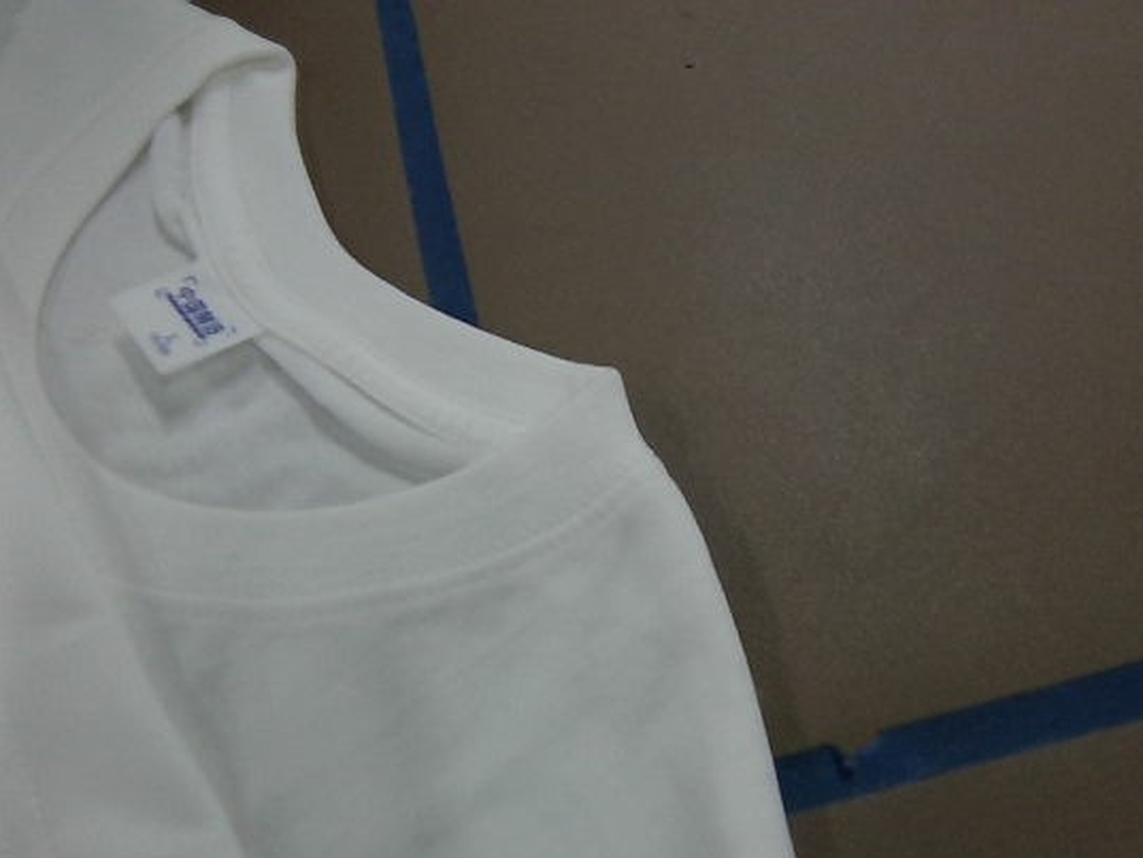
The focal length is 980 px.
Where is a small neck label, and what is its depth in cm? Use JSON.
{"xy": [179, 318], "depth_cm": 23.1}
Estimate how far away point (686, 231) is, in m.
0.235
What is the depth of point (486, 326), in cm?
22.5
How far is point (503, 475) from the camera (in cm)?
20.0
